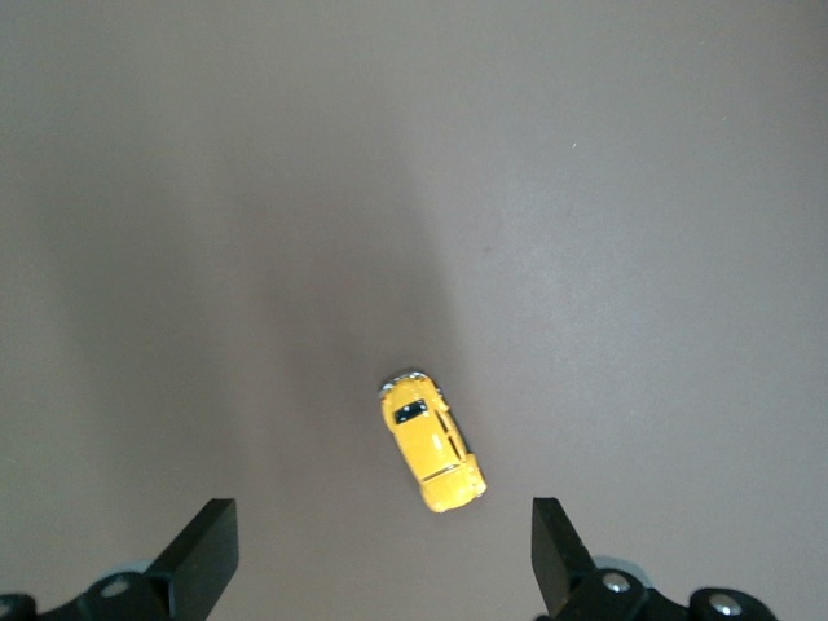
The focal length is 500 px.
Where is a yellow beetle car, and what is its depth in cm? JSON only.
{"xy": [444, 466], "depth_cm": 36.0}
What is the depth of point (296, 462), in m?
0.405
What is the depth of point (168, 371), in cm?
41.0
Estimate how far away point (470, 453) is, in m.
0.386
